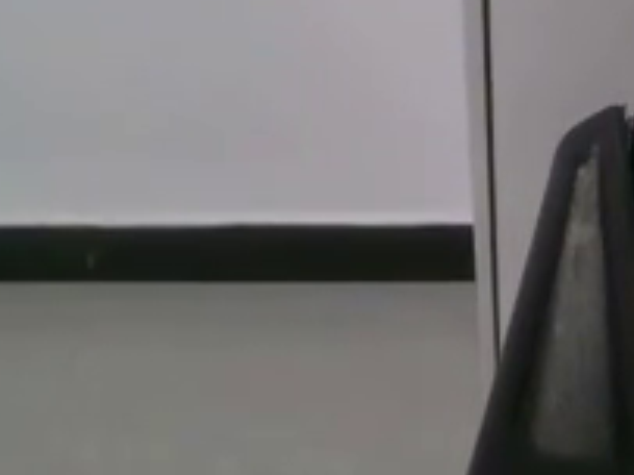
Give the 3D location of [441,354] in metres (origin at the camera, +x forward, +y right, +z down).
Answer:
(0.961, 0.118, 0.110)

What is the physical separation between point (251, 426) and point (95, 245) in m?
0.24

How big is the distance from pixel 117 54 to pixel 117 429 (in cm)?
33.1

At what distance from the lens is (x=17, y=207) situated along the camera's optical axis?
1.04 metres

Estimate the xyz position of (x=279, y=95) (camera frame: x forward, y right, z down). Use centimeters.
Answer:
(90.2, -3.0, -12.3)

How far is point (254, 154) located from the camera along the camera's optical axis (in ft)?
3.12

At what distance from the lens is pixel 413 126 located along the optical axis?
0.90m

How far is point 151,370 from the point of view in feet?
3.31

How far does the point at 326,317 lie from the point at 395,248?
9.5cm

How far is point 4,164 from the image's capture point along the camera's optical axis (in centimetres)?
100.5

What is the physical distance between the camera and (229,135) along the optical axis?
3.090ft

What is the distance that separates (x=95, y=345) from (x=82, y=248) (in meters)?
0.09

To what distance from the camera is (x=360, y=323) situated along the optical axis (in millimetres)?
1002

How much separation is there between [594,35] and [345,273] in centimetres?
57.1

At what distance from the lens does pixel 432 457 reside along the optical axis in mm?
894

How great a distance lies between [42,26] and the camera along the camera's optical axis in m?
0.89

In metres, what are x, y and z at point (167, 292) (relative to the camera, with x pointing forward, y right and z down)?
(1.071, -0.142, 0.053)
